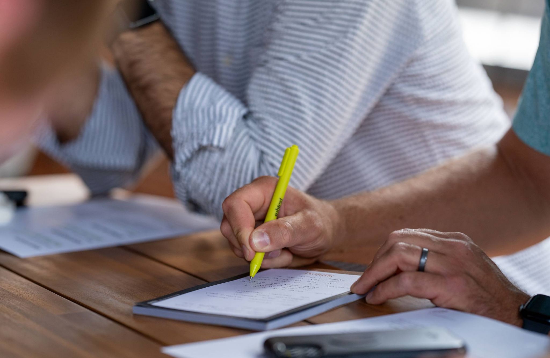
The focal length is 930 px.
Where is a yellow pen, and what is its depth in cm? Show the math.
Pixel: (277, 198)
Edge pixels: (250, 280), (293, 145)
Span in pixels = √((293 - 250)² + (280 - 145)²) = 142 px
Real span ≈ 13.4 cm
Depth = focal length × real span / span in pixels = 930 × 13.4 / 142 = 87.8 cm
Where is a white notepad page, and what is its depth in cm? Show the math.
Pixel: (263, 293)
Edge pixels: (152, 303), (355, 280)
Span in pixels = √((355 - 152)² + (303 - 280)²) = 204 px
Real span ≈ 17.5 cm
Depth = focal length × real span / span in pixels = 930 × 17.5 / 204 = 79.8 cm
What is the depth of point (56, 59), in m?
0.477
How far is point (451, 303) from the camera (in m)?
0.771
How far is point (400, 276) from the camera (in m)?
0.776
